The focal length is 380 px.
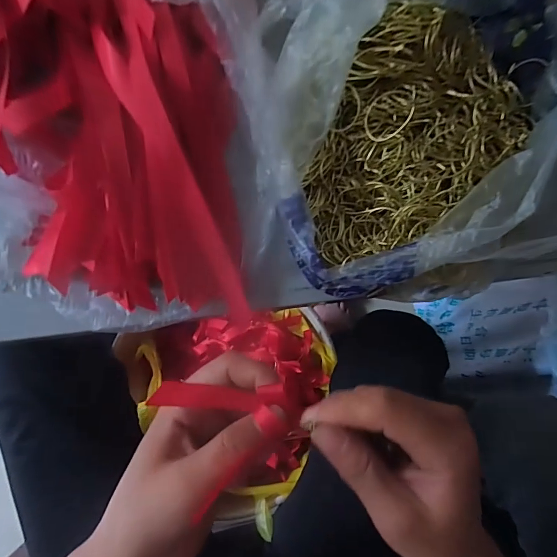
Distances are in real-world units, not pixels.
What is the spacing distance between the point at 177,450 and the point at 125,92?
22.6 centimetres

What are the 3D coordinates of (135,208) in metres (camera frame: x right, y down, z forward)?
(-0.093, -0.042, 0.262)

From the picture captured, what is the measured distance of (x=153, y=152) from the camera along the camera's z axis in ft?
0.877

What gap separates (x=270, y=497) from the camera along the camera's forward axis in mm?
441

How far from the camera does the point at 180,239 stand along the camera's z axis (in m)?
0.264

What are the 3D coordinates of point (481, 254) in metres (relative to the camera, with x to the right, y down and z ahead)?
(0.136, -0.014, 0.260)

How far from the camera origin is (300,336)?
1.681 ft

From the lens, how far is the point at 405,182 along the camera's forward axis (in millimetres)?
285

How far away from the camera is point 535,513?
336 mm

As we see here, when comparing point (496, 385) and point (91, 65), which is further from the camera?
point (496, 385)

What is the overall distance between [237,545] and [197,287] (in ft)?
1.114

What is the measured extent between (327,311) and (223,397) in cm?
62.2

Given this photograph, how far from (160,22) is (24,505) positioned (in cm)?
44.3

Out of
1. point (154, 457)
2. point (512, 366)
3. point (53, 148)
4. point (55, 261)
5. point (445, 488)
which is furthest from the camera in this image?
point (512, 366)

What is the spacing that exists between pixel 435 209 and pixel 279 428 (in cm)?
18.4

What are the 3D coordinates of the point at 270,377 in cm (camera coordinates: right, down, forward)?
(-0.4, 5.3, 19.5)

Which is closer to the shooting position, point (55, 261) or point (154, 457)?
point (154, 457)

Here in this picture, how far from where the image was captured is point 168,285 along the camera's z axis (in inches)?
10.19

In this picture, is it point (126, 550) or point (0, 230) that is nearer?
point (126, 550)

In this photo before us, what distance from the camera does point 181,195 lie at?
268 mm

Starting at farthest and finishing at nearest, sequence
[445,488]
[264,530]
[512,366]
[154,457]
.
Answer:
[512,366]
[264,530]
[154,457]
[445,488]

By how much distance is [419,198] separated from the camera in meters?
0.272

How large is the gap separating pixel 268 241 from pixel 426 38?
6.29 inches
